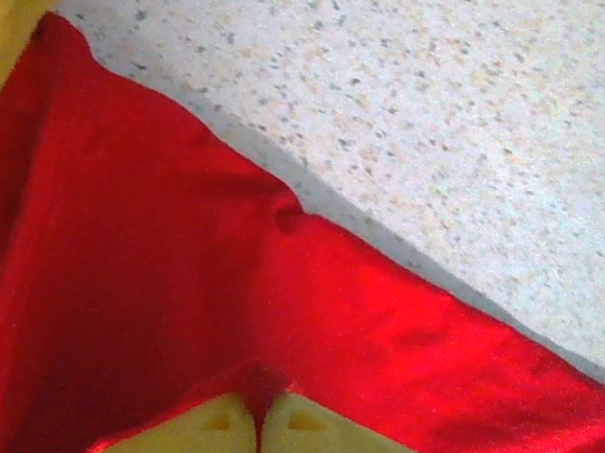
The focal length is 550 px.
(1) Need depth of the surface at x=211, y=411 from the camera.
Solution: 8.1 centimeters.
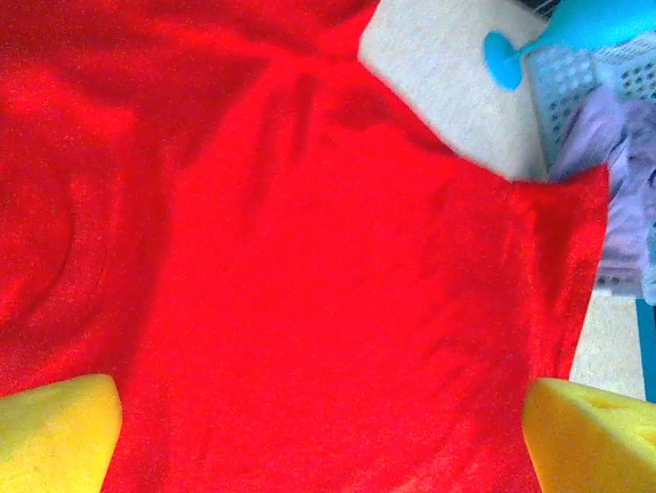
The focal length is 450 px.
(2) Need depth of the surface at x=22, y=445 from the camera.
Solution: 6.4 centimeters.
